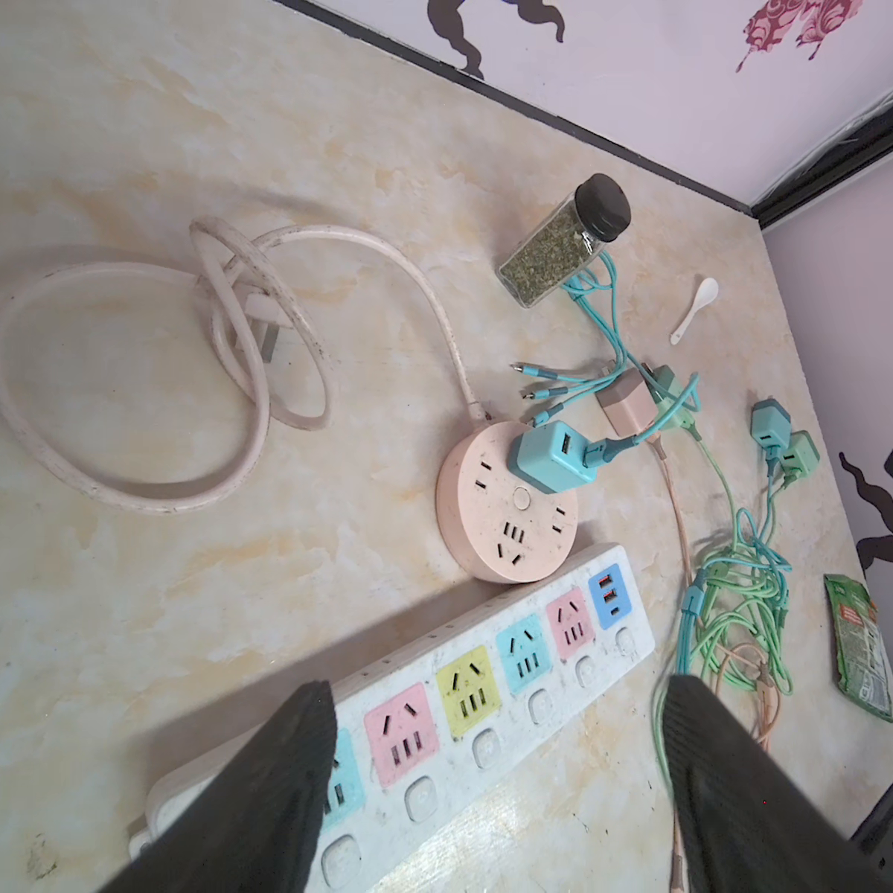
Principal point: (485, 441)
Q1. Estimate the spice jar's position minus the fingertip point, component-wise along the camera axes x forward, y left, z up, in cm.
A1. [24.7, -6.4, 18.3]

Q2. Locate the power strip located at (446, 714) relative to the gripper fingertips. Express the answer as x, y, z in cm on the camera axes x forward, y left, z up.
A2. [17.2, 2.6, -9.4]

